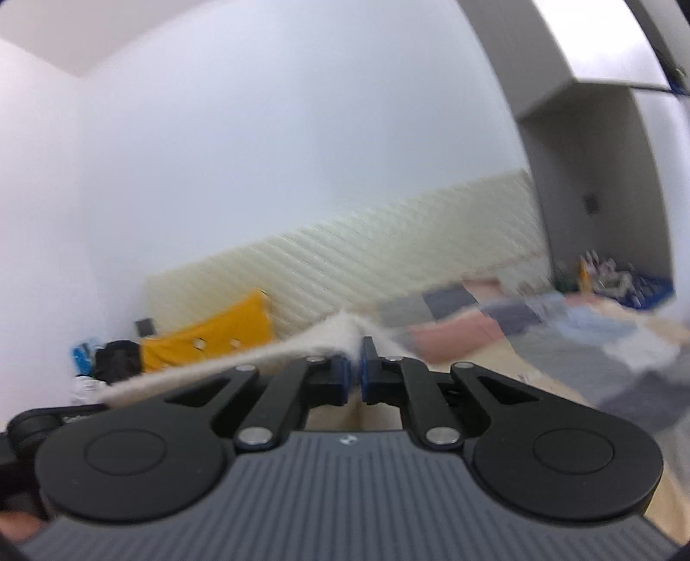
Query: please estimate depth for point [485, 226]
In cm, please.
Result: 119.1 centimeters
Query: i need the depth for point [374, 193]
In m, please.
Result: 1.298 meters
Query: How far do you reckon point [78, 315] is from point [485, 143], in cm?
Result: 220.6 centimeters
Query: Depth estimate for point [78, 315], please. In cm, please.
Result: 123.5 centimeters
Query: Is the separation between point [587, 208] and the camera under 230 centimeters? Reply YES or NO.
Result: YES
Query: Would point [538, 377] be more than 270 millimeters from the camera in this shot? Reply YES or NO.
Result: YES
